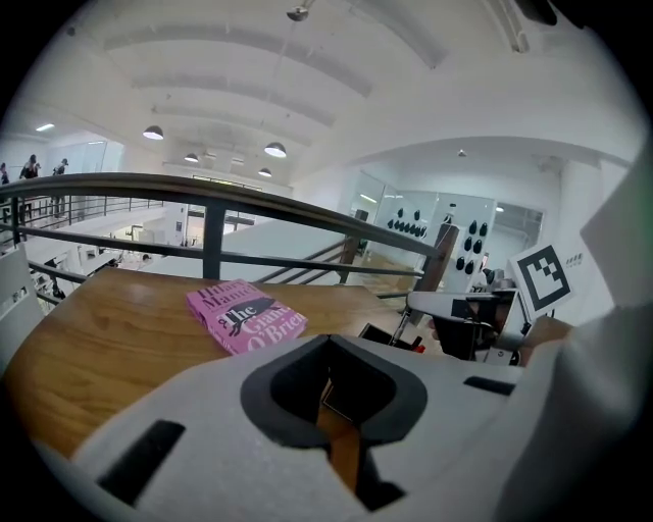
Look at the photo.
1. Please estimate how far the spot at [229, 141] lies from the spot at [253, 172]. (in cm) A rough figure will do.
Around 140 cm
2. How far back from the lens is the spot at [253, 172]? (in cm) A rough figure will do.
Around 486 cm
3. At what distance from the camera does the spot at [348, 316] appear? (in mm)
Around 434 mm
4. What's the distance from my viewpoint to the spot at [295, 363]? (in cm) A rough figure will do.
Around 7 cm
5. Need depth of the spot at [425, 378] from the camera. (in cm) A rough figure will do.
Around 5 cm
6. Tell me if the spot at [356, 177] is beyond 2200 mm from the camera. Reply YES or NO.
YES
